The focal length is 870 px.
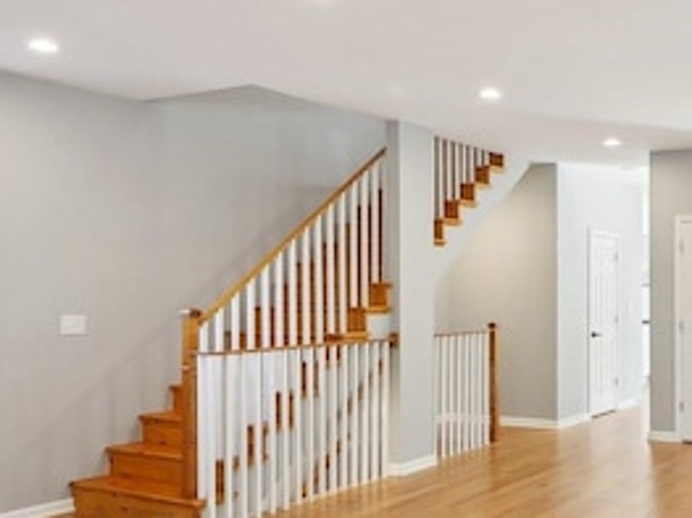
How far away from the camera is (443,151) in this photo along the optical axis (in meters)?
7.73

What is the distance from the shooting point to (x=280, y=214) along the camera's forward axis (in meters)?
7.72

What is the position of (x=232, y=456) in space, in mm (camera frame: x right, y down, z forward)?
(-668, 1223, 5534)

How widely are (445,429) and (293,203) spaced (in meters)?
2.41

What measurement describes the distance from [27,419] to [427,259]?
9.96ft

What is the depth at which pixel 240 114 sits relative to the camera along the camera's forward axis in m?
7.40

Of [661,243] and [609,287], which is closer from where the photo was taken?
[661,243]

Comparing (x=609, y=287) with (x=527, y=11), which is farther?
(x=609, y=287)

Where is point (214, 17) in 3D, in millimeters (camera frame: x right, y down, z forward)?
(-585, -1140, 4491)

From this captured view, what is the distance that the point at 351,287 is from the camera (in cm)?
681

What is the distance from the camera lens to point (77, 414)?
6.13m

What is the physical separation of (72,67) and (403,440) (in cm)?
339

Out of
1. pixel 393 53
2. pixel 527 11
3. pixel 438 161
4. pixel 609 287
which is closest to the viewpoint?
pixel 527 11

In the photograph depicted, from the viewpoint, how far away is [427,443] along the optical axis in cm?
704

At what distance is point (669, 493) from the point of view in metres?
5.58

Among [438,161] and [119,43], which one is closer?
[119,43]

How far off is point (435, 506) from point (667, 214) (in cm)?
371

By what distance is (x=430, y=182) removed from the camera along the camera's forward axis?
7.20m

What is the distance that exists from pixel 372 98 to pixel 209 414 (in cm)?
234

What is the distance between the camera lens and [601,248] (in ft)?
31.4

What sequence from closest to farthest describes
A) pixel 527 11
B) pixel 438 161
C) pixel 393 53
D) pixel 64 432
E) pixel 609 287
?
pixel 527 11
pixel 393 53
pixel 64 432
pixel 438 161
pixel 609 287

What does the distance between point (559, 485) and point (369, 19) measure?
139 inches

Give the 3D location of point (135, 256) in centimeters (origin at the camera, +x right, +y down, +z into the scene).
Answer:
(-140, 0, 651)
